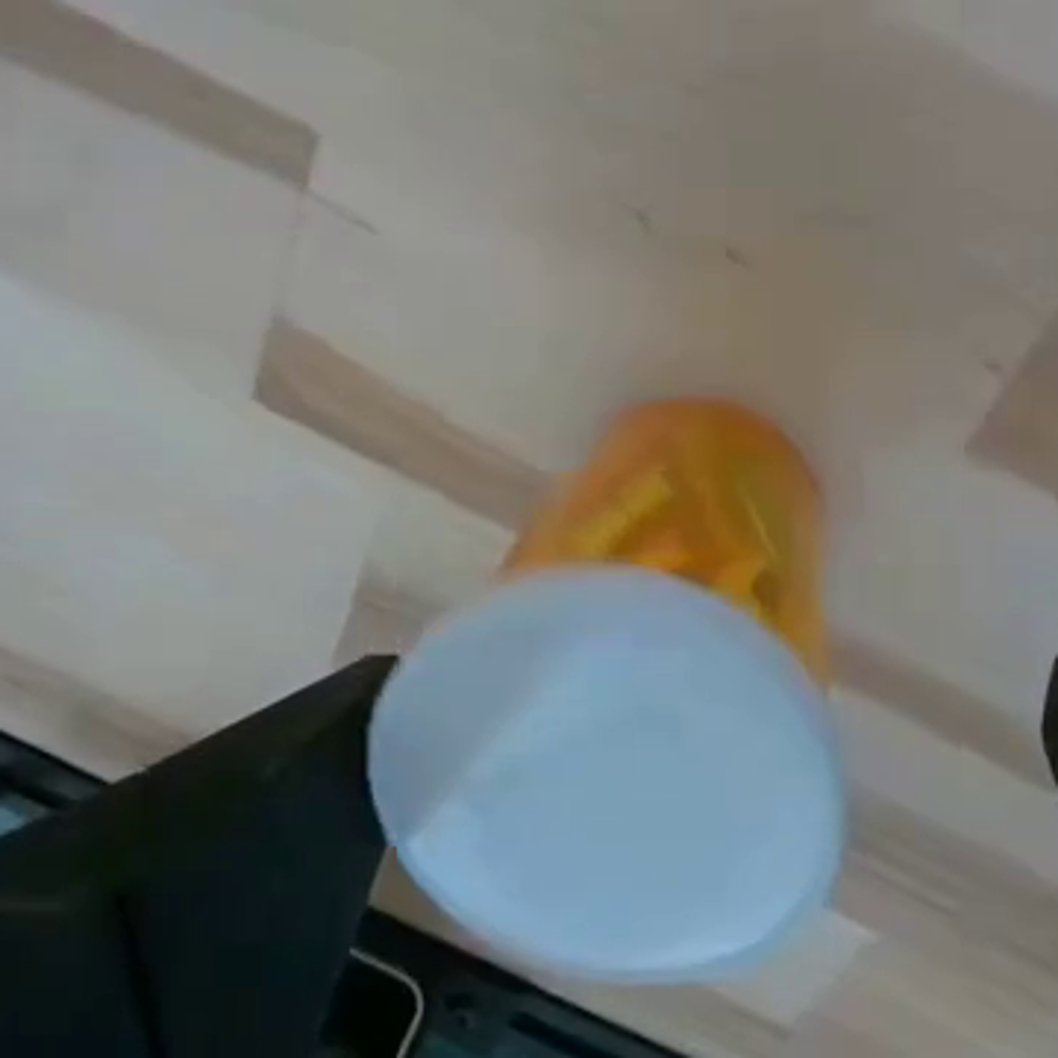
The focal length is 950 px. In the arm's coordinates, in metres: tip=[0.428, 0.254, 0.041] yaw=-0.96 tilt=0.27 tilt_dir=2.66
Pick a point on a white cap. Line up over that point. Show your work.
White cap: pixel (424, 794)
Spot straight below the gripper: (733, 696)
Error right in the image ≈ -0.026 m
Error up in the image ≈ 0.003 m
Image right, in the arm's axes = (cos(yaw), sin(yaw)) = (cos(-0.96), sin(-0.96)) = (0.574, -0.819)
Image up, in the arm's axes = (-sin(yaw), cos(yaw)) = (0.819, 0.574)
Move = error right * image right + error up * image up = -0.026 * (0.574, -0.819) + 0.003 * (0.819, 0.574) = (-0.012, 0.023) m
Goal = tip + move = (0.428, 0.254) + (-0.012, 0.023) = (0.416, 0.277) m
Distance to move = sqrt((-0.012)^2 + 0.023^2) = 0.026 m
Lined up to begin with (within 0.02 m)? 0.026 >= 0.02, so no
